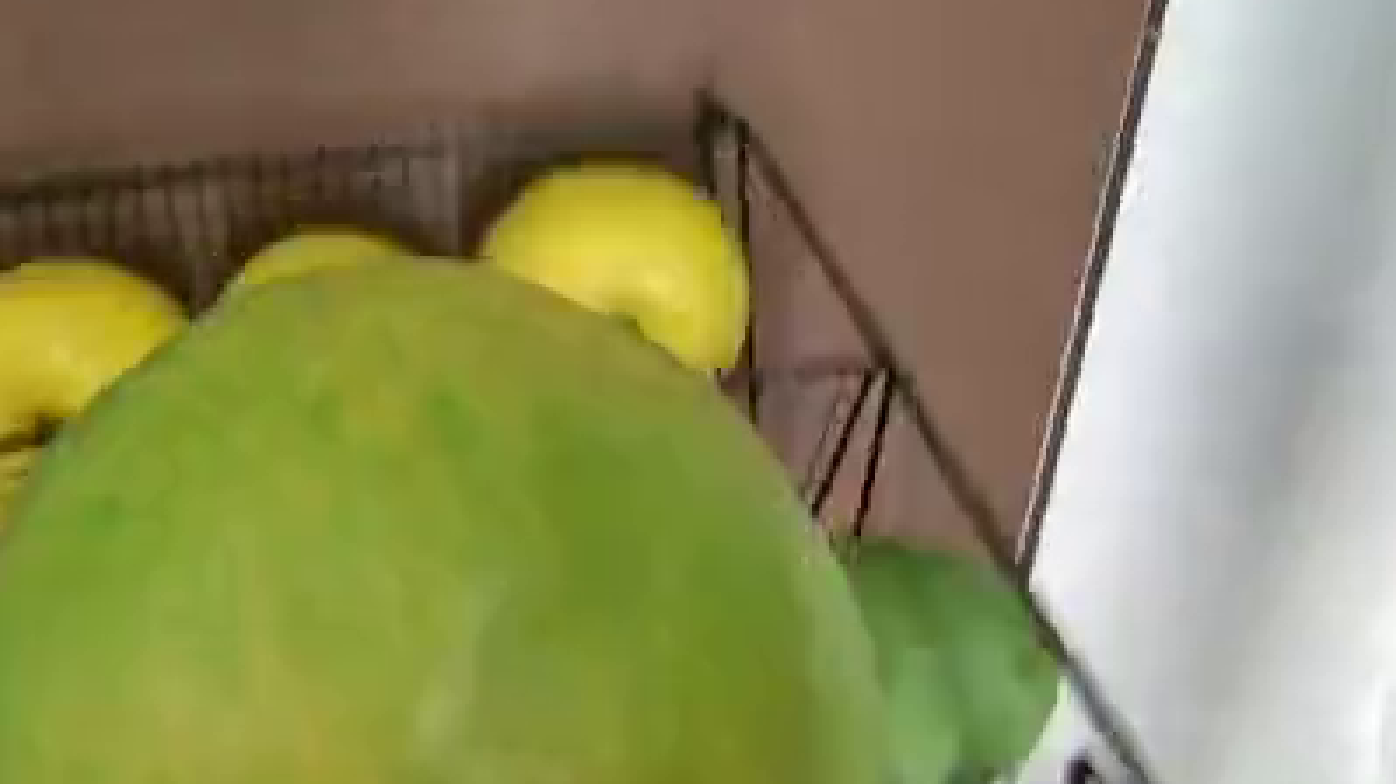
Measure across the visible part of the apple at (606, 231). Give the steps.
Real size ≈ 9.5 cm
Edge pixels: (525, 190), (746, 303)
Size in pixels = √((746 − 525)² + (303 − 190)²) = 248 px
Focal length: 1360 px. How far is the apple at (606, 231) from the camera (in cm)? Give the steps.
Depth = focal length × real size / size in pixels = 1360 × 9.5 / 248 = 52.1 cm
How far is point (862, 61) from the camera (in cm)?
59.2
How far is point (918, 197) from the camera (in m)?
0.613
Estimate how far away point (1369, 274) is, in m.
0.655
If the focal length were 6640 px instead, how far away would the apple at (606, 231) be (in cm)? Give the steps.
Depth = focal length × real size / size in pixels = 6640 × 9.5 / 248 = 254.4 cm
